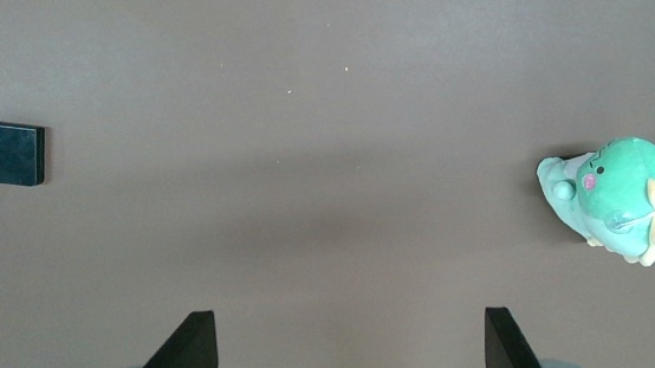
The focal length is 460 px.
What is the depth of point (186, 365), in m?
0.127
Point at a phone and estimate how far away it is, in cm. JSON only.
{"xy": [21, 155], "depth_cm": 63.1}
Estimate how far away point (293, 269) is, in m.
0.657
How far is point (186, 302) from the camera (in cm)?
67.1
